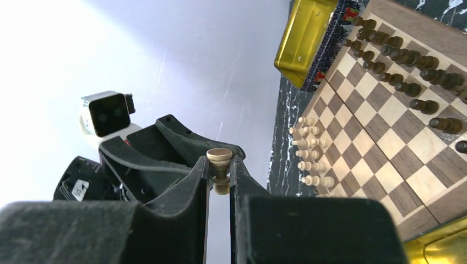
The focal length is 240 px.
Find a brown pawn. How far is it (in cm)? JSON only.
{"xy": [427, 106], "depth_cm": 24.8}
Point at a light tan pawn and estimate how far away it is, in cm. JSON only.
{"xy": [305, 165], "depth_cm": 40.1}
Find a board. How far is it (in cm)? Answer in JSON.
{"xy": [396, 164], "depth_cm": 28.7}
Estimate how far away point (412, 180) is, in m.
0.267
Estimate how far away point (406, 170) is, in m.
0.275
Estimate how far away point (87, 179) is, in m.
0.273
